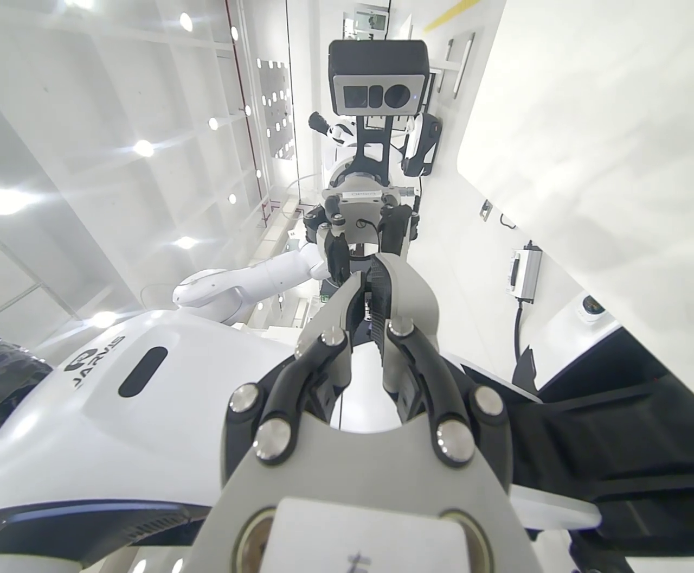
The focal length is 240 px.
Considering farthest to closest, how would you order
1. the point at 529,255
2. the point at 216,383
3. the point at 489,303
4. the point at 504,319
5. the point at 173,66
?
the point at 173,66
the point at 489,303
the point at 504,319
the point at 529,255
the point at 216,383

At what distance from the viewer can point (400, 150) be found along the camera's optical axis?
3.045 m

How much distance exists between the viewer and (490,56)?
51.2 cm

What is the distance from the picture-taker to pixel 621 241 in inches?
9.35

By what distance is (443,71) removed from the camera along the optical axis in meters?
2.700

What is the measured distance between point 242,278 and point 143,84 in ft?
19.415

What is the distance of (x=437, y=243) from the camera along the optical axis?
2638 millimetres

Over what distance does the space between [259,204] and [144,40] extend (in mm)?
3788

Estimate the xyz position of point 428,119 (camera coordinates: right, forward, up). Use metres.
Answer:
(0.649, 2.571, 1.584)

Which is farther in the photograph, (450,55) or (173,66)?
(173,66)

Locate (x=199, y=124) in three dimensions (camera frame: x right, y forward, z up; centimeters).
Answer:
(-362.3, 519.6, 308.4)

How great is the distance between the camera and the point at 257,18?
220.14 inches

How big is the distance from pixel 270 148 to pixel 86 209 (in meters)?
4.630

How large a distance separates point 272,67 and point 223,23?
4.012 ft

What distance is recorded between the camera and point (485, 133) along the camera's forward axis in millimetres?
506

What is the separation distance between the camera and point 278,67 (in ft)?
20.011

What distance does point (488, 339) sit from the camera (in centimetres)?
156.2

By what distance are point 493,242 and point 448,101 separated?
5.988 feet

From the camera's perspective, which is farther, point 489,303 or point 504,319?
point 489,303

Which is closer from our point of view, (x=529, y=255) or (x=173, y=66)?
(x=529, y=255)

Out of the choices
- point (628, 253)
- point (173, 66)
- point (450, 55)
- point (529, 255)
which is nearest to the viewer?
point (628, 253)

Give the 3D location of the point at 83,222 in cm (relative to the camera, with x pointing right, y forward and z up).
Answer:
(-418.4, 355.0, 67.5)

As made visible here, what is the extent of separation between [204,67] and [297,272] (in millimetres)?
7177
